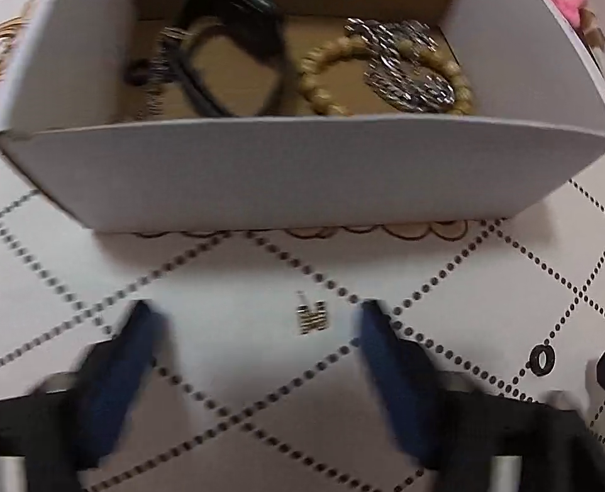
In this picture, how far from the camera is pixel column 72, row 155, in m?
approx. 0.073 m
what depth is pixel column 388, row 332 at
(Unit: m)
approx. 0.103 m
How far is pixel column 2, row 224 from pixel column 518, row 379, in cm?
approx. 22.2 cm
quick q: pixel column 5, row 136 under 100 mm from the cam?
yep
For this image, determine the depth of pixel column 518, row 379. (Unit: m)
approx. 0.136 m
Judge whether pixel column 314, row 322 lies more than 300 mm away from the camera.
nope
